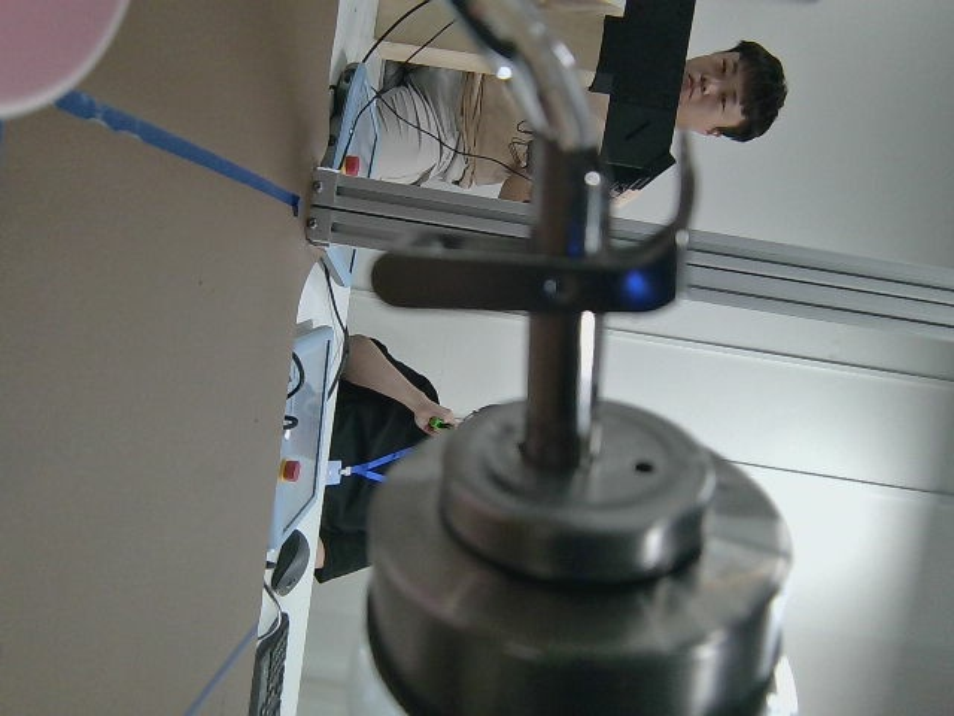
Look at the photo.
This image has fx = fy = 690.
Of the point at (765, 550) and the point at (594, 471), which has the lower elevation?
The point at (594, 471)
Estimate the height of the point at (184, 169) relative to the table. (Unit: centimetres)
Around 0.0 cm
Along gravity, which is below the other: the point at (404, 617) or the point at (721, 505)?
The point at (404, 617)
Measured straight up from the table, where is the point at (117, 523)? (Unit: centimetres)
Around 0.0 cm
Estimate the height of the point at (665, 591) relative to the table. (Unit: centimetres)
Around 22.7 cm
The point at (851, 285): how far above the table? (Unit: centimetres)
Around 48.4 cm
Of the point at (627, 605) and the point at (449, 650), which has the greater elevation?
The point at (627, 605)
